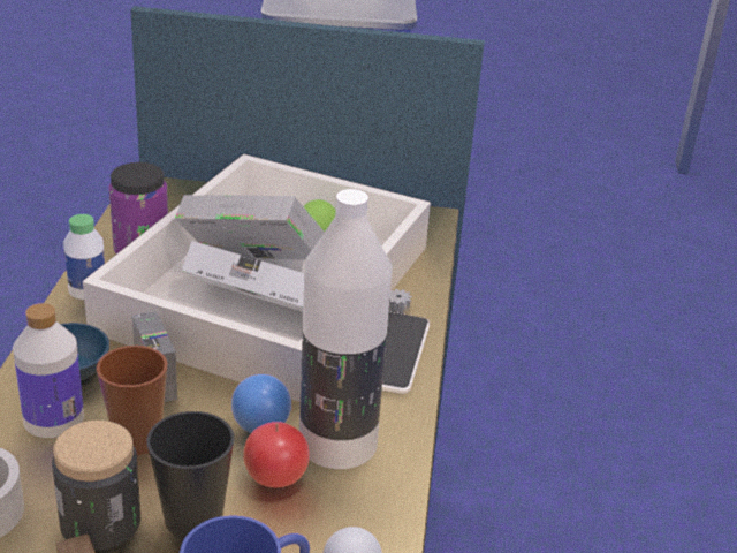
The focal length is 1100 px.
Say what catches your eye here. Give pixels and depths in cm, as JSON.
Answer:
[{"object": "gear", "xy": [400, 302], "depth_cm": 144.0}, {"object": "bottle", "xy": [47, 375], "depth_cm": 116.4}, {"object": "cup", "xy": [135, 400], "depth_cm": 114.2}]

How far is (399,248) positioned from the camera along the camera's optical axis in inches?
58.18

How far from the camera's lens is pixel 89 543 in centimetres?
104.3

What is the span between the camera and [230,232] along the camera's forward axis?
1.410m

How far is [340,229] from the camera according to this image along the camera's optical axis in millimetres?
1067

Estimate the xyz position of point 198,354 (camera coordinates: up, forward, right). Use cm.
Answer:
(-9.3, 131.6, -20.3)

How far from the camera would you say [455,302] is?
2729 millimetres

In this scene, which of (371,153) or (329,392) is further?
(371,153)

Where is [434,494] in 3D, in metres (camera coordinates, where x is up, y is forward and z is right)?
(-0.426, 2.151, 0.129)

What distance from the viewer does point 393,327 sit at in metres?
1.410

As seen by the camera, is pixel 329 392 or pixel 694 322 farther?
pixel 694 322

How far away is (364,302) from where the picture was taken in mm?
1082

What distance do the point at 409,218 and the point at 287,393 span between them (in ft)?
1.291

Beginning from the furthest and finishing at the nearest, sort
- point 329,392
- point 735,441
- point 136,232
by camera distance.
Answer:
point 735,441 → point 136,232 → point 329,392

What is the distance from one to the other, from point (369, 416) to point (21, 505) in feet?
1.194

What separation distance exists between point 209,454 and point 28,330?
23.7 centimetres

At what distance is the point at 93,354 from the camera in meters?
1.325

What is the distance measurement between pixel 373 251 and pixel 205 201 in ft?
1.329
